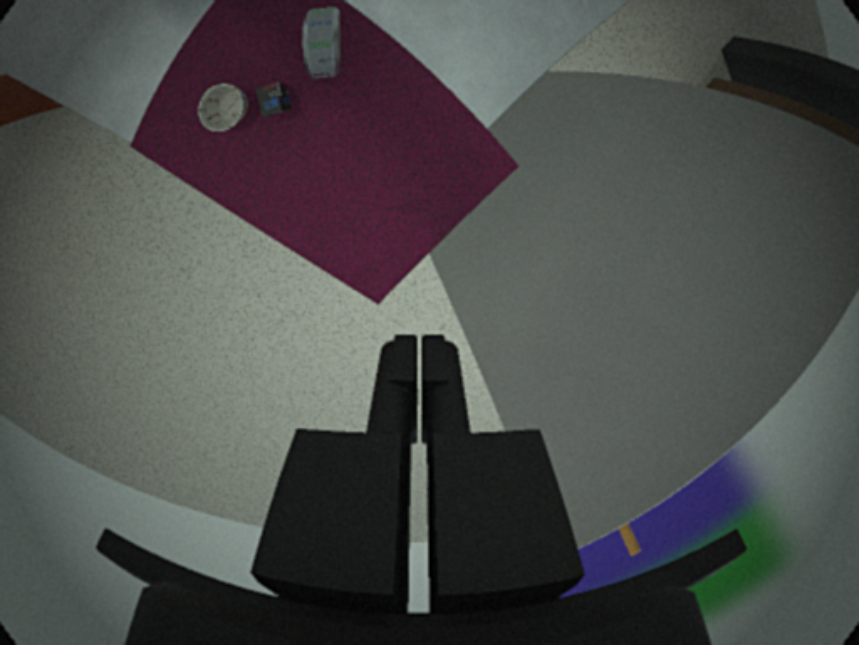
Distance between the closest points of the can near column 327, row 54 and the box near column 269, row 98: 34 millimeters
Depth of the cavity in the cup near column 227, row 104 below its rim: 45 millimeters
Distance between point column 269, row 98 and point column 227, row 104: 94 millimeters
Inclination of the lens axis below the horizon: 49 deg
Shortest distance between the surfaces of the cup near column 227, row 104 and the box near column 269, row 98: 22 millimeters
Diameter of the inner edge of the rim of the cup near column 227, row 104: 55 millimeters
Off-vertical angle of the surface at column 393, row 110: 90 deg
